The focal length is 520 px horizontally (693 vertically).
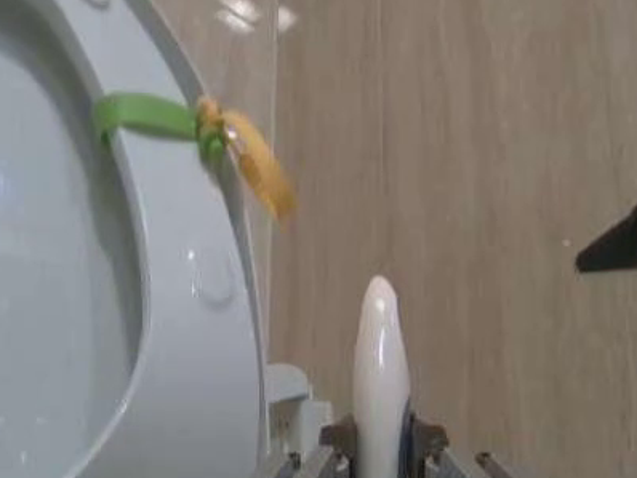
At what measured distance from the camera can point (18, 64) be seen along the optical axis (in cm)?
43.4

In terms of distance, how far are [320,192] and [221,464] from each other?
1.865 feet

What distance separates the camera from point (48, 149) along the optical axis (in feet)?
1.411

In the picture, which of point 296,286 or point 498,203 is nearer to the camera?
point 498,203

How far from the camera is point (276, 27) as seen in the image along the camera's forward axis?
107.0cm

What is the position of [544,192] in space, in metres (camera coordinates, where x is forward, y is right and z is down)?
(0.606, 0.268, -0.042)

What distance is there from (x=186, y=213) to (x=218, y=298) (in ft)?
0.186

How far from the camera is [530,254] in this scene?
60.4 centimetres

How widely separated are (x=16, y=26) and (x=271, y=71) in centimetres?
62.3

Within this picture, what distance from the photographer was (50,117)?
0.439 m

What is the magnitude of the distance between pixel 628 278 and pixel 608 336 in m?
0.049

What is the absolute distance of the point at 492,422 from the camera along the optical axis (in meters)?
0.595

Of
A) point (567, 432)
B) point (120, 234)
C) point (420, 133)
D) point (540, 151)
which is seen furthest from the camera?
point (420, 133)

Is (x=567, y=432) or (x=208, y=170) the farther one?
(x=567, y=432)

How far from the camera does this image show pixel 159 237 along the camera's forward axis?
381mm

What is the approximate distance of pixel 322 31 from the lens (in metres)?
0.988

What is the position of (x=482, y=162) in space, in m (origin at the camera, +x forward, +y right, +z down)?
(0.678, 0.214, -0.076)

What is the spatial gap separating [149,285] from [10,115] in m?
0.162

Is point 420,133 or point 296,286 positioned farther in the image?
point 296,286

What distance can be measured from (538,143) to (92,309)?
1.658 feet

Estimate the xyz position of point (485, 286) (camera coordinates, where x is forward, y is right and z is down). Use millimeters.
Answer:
(638, 207, 45)

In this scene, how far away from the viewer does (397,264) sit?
747 mm

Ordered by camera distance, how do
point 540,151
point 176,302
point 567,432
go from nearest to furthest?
1. point 176,302
2. point 567,432
3. point 540,151
